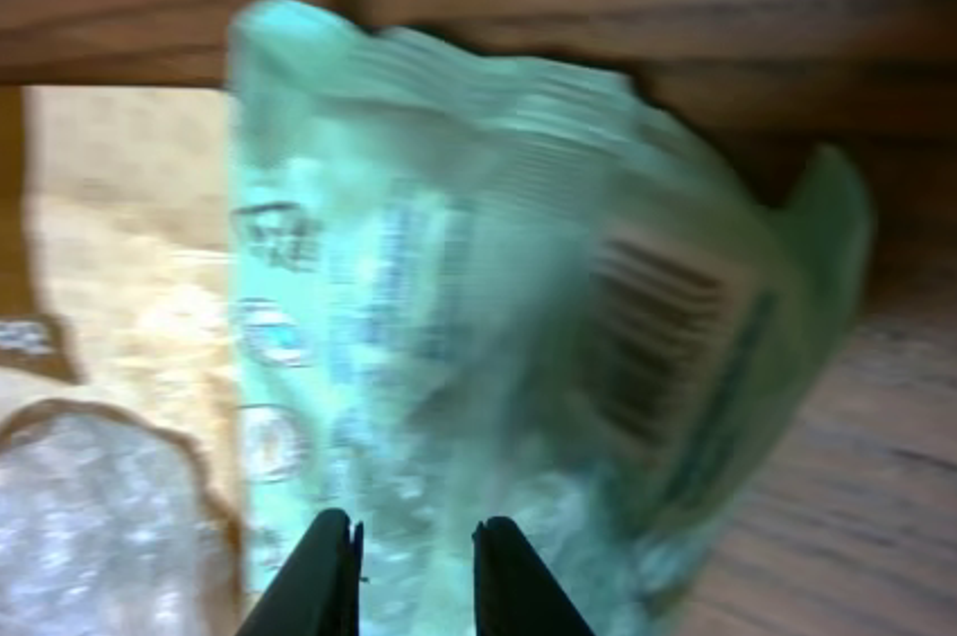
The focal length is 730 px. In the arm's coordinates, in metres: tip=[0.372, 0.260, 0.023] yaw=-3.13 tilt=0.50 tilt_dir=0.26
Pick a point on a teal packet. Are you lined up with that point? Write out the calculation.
Teal packet: pixel (542, 323)
Where the gripper would land: (480, 483)
Offset right in the picture ≈ 0.005 m
Offset up in the picture ≈ 0.027 m
Picture right, in the arm's axes = (cos(yaw), sin(yaw)) = (cos(-3.13), sin(-3.13)) = (-1.000, -0.012)
Picture up, in the arm's axes = (-sin(yaw), cos(yaw)) = (0.012, -1.000)
Move = offset right · picture right + offset up · picture up = 0.005 · (-1.000, -0.012) + 0.027 · (0.012, -1.000) = (-0.005, -0.027) m
New position = tip + move = (0.372, 0.260) + (-0.005, -0.027) = (0.367, 0.233) m
Distance to move = √((-0.005)² + (-0.027)²) = 0.027 m
Lined up (within 0.02 m)? 0.027 ≥ 0.02, so no
